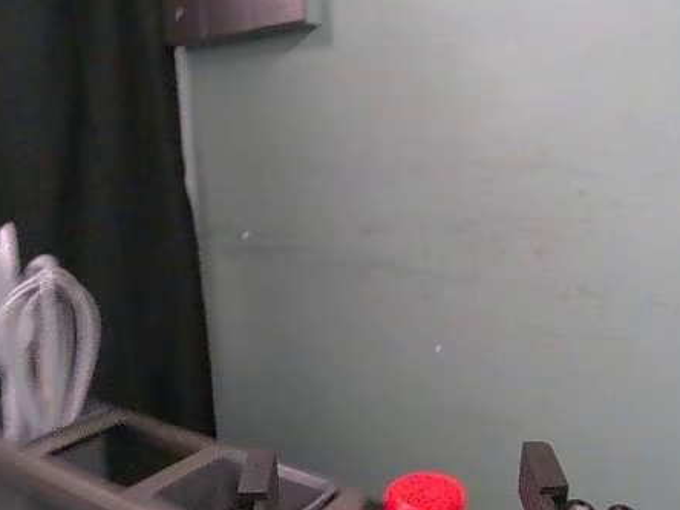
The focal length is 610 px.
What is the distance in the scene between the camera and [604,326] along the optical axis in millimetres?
682

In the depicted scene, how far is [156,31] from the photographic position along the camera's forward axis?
0.904 metres

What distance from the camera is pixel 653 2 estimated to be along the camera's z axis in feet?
1.968

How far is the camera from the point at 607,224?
0.660 meters

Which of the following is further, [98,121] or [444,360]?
[98,121]

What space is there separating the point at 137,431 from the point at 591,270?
1.770ft

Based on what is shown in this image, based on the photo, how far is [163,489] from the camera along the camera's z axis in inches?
9.81

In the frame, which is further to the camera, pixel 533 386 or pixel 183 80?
pixel 183 80

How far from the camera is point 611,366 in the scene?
2.248 ft

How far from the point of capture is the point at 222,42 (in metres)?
0.887

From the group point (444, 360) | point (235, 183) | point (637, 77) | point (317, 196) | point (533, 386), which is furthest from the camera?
point (235, 183)

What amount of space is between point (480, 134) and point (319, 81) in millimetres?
242

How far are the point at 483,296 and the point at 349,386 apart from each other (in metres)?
0.253

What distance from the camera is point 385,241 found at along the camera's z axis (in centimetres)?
81.3

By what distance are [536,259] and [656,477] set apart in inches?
11.11

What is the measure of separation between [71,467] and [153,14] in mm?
787

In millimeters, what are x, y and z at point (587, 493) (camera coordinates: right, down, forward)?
(301, 291, 727)

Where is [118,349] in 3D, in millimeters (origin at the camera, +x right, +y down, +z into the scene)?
(-348, 150, 961)

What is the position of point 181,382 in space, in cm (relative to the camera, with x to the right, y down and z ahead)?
(-25.2, 20.2, 97.0)

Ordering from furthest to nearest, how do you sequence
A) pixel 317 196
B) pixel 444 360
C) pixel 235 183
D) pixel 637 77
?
pixel 235 183 > pixel 317 196 > pixel 444 360 > pixel 637 77

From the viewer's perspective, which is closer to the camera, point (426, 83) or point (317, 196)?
point (426, 83)

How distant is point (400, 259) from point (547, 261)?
0.193 meters

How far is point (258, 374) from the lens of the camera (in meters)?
0.972
